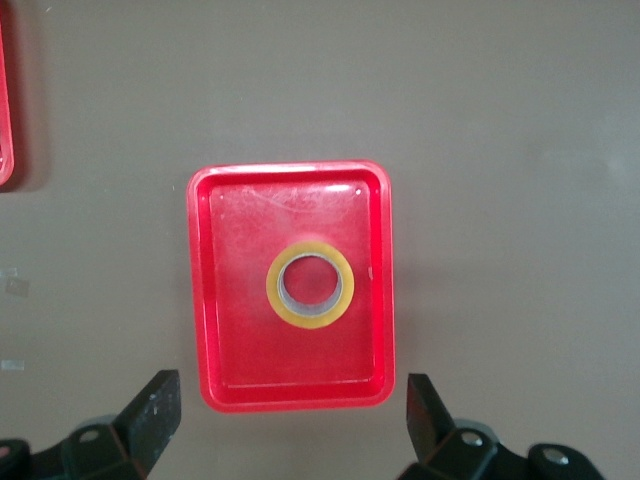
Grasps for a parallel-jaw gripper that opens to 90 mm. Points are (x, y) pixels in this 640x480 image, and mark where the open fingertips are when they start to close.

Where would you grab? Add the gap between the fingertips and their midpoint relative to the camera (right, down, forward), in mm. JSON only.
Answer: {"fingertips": [[328, 282], [359, 283]], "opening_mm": 42, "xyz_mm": [29, 56, 526]}

